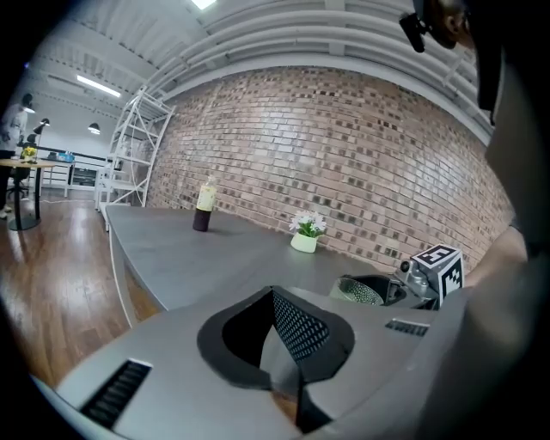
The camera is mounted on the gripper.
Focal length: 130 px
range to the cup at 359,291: 7.0 in
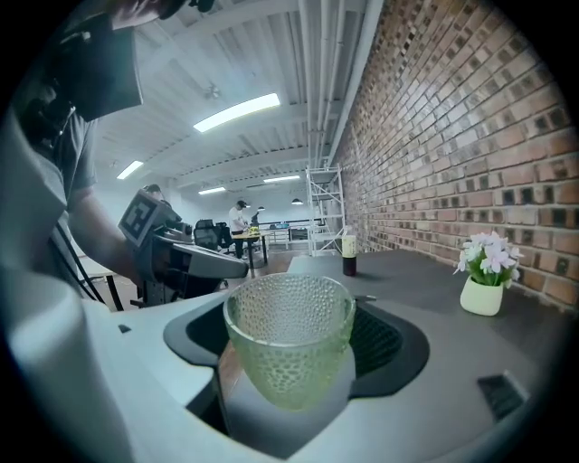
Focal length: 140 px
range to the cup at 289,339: 4.4 in
